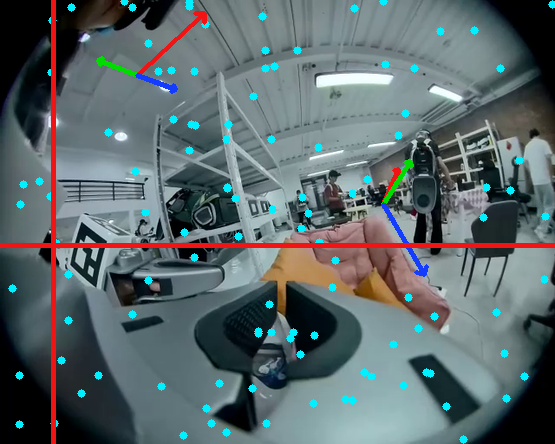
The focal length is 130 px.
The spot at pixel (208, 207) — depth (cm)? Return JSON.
{"estimate_cm": 67.7}
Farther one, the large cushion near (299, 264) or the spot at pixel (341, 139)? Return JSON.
{"estimate": "spot at pixel (341, 139)"}
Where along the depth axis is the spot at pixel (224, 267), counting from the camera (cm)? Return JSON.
{"estimate_cm": 111.8}
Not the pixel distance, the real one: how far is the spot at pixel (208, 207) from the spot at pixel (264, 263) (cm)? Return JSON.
{"estimate_cm": 64.8}
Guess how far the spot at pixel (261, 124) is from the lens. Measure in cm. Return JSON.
{"estimate_cm": 237.2}
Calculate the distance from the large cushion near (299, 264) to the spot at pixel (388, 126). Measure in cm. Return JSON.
{"estimate_cm": 486.7}
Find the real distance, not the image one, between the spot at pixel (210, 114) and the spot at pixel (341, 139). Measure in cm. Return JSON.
{"estimate_cm": 421.3}
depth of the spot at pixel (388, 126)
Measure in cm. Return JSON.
{"estimate_cm": 277.0}
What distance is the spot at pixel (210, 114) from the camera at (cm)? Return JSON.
{"estimate_cm": 73.0}
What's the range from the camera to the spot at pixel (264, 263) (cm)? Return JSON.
{"estimate_cm": 107.4}
